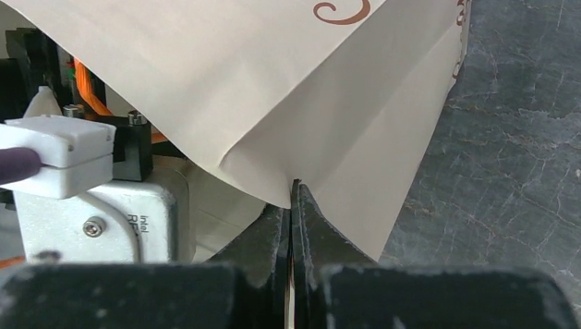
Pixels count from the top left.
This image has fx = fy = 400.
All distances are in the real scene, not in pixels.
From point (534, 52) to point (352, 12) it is 8.6 in.
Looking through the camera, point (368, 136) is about 7.0 in away.
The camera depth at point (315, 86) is 5.4 in.
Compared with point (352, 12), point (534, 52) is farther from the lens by 5.6 in.
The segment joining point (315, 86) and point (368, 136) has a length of 1.9 in.
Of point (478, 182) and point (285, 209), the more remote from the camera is point (478, 182).
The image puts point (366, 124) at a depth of 6.9 in.
